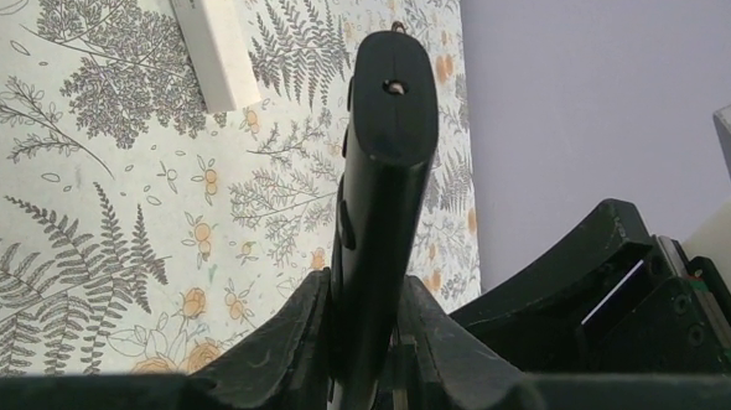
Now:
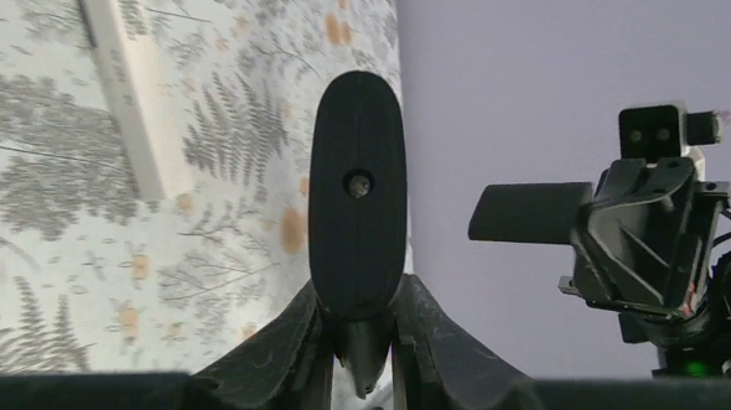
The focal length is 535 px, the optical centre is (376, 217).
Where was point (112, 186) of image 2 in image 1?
[180, 96]
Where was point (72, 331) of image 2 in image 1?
[149, 242]
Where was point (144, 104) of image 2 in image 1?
[209, 7]
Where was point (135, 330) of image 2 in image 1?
[209, 245]
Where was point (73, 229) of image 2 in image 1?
[145, 138]
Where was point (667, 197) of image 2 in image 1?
moved
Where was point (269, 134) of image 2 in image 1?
[332, 54]
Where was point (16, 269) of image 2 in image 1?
[92, 175]
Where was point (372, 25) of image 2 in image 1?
out of view
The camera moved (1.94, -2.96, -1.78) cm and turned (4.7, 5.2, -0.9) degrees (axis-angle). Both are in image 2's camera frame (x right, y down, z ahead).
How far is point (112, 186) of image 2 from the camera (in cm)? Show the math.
Same point in image 1: (180, 96)
Lens distortion: small
Without the rotation = (180, 96) rotated by (-4.7, -5.2, 0.9) degrees = (128, 134)
Parallax in y = 134 - 186 = -52 px
Pixels from centre = 134 - 217 = -83 px
Depth = (focal length × move down - pixels from centre × move ahead) / parallax = (535 × (-2.96) - (-83) × (-1.78)) / (-52) = (-1583.6 - 147.74) / (-52) = -1731.34 / (-52) = 33.3 cm
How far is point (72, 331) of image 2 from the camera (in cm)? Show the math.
Same point in image 1: (149, 242)
Lens distortion: small
Without the rotation = (149, 242) rotated by (-4.7, -5.2, 0.9) degrees = (87, 284)
Parallax in y = 284 - 331 = -47 px
Pixels from centre = 284 - 217 = 67 px
Depth = (focal length × move down - pixels from centre × move ahead) / parallax = (535 × (-2.96) - 67 × (-1.78)) / (-47) = (-1583.6 - (-119.26)) / (-47) = -1464.34 / (-47) = 31.2 cm
